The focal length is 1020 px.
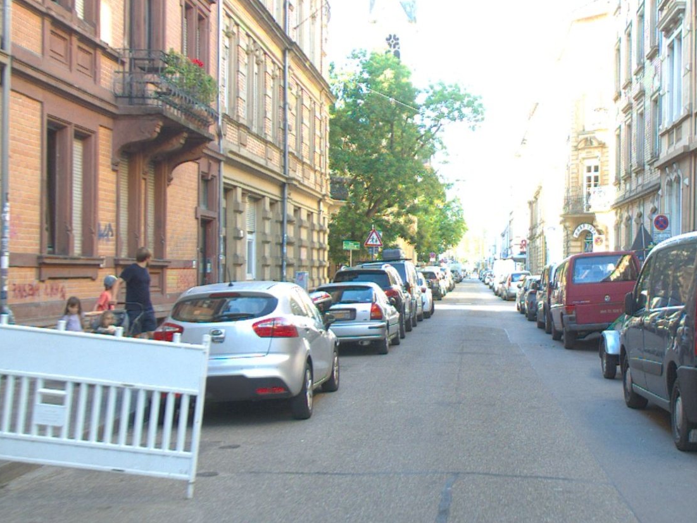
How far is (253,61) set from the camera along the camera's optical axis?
2915cm

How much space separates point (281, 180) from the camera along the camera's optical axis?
31.9 m

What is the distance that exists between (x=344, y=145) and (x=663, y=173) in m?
34.3

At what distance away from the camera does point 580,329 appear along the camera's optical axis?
70.9 feet

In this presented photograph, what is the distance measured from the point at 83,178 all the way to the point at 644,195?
22.3 metres

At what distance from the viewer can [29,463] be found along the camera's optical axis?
7362 mm

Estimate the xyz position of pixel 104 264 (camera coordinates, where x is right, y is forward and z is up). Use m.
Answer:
(-3.97, 17.17, -0.05)

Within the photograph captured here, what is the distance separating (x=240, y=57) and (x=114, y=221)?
10.3 m

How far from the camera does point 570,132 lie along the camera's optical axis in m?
59.2

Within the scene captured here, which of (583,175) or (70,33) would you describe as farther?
(583,175)

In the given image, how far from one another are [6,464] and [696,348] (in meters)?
5.73

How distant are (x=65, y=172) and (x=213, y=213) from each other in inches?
329

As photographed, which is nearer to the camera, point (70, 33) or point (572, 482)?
point (572, 482)

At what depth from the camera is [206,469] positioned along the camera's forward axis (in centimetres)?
837

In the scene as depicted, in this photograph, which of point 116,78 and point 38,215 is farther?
point 116,78

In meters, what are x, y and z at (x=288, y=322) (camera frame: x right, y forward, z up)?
(-0.63, 10.94, -0.62)

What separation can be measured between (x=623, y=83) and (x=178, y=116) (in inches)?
898

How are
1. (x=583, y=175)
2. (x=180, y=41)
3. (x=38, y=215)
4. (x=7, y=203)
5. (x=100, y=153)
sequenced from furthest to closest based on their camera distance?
1. (x=583, y=175)
2. (x=180, y=41)
3. (x=100, y=153)
4. (x=38, y=215)
5. (x=7, y=203)

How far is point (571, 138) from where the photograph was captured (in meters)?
58.0

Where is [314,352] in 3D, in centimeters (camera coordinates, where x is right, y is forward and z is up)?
(-37, 1156, -98)

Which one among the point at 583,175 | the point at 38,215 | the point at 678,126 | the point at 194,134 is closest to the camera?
the point at 38,215

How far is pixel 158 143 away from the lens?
19326 mm

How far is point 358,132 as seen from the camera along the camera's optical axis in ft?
177
